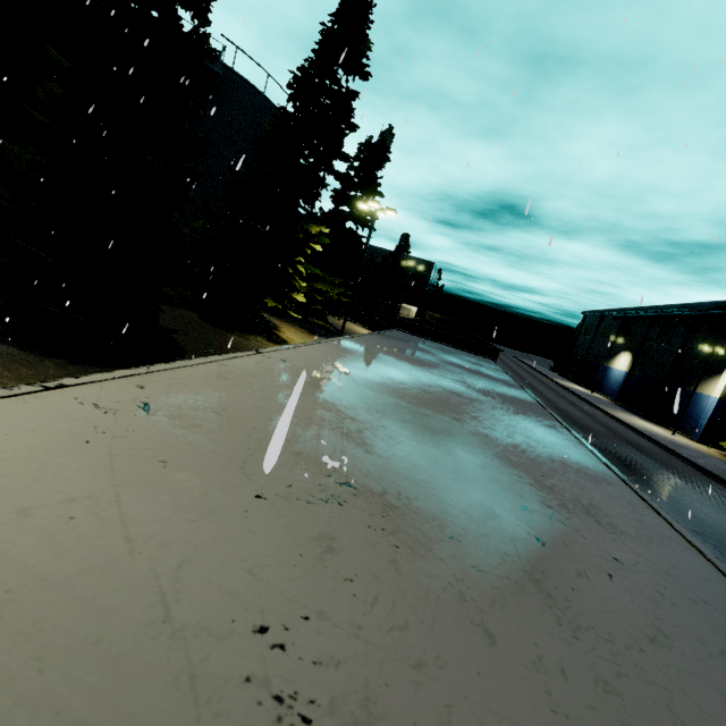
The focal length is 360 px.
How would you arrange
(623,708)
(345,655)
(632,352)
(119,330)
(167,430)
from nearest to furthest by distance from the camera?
(345,655) → (623,708) → (167,430) → (119,330) → (632,352)

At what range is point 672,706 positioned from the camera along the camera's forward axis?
2.30 ft

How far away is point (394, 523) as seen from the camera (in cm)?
102

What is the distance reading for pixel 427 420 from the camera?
210 centimetres

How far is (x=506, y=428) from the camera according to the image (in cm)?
247

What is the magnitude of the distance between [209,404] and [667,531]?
6.50ft

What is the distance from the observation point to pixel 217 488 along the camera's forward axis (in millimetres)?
940

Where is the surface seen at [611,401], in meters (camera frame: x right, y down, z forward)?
(40.83, 6.23, 59.53)

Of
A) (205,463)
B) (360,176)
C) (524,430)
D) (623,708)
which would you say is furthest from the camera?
(360,176)

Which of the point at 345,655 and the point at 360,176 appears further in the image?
the point at 360,176

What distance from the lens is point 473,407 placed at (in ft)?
9.16

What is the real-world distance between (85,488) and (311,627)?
58cm

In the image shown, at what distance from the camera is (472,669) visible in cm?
65

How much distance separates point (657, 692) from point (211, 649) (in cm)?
86

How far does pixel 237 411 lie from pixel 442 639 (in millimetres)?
1049

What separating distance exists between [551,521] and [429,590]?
74 centimetres

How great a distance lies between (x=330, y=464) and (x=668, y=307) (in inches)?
2647

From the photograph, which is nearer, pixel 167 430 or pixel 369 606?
pixel 369 606

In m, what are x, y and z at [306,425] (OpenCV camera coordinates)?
(-0.23, 0.26, 1.50)

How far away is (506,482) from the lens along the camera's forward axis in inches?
60.7

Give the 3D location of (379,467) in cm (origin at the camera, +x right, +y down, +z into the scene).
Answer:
(6, 38, 133)

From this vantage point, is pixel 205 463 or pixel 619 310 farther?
pixel 619 310

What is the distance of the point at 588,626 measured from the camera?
85 cm
